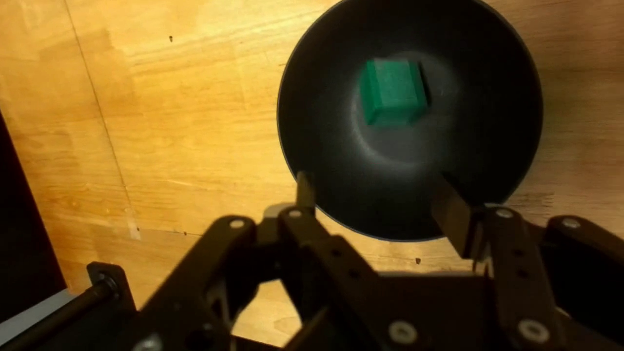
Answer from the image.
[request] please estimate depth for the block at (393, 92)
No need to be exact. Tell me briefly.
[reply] About 0.27 m.
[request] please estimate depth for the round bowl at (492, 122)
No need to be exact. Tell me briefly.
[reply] About 0.26 m.
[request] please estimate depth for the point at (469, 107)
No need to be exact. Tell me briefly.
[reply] About 0.27 m.
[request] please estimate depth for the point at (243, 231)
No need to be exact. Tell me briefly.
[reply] About 0.11 m.
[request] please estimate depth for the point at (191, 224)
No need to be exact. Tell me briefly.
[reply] About 0.46 m.
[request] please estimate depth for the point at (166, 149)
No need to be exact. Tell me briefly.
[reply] About 0.44 m.
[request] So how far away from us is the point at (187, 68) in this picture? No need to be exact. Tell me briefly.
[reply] 0.39 m, roughly.
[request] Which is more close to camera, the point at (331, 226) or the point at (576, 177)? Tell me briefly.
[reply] The point at (576, 177), I think.
